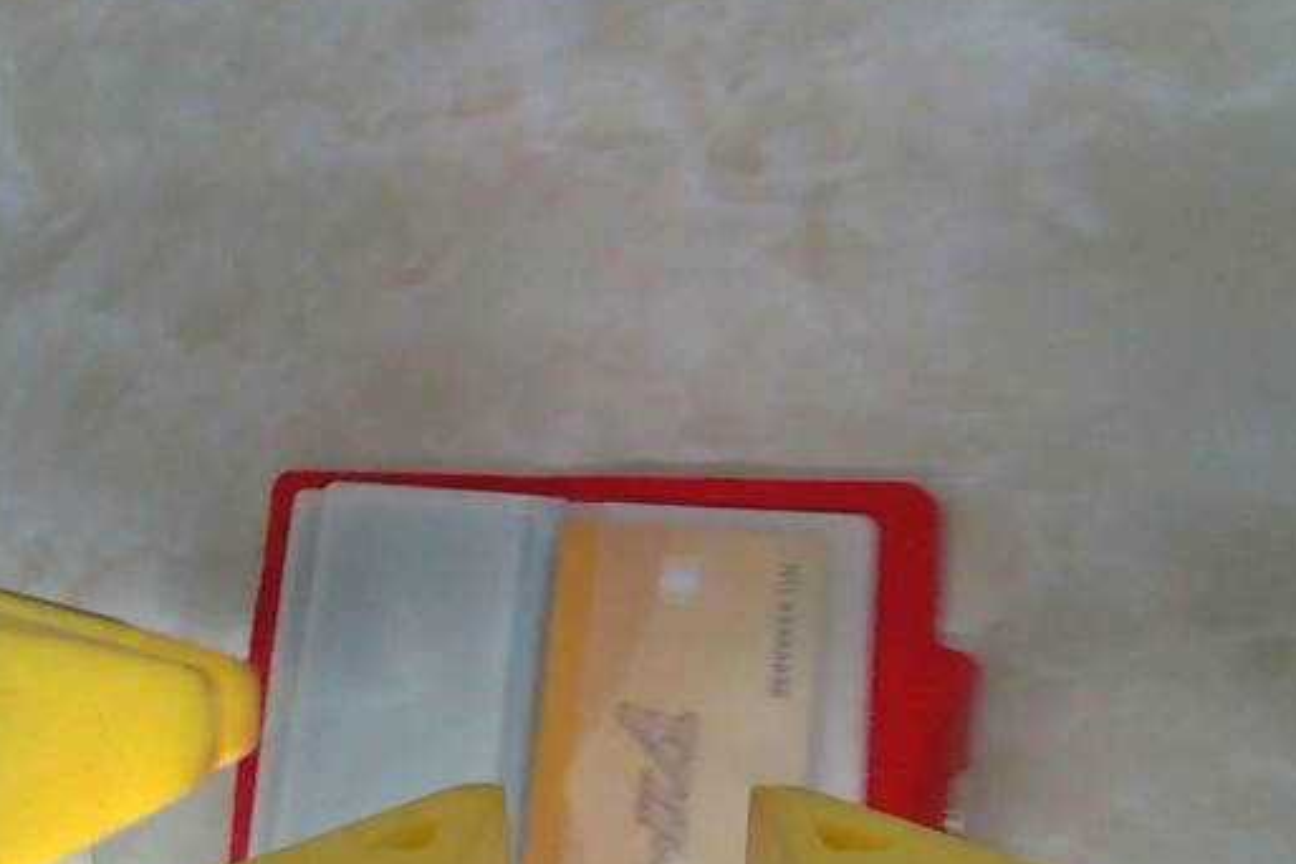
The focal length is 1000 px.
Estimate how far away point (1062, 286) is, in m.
0.18
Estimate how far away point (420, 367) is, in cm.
24.0
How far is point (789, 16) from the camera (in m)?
0.22
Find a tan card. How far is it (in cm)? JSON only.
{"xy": [683, 645], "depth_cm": 18.9}
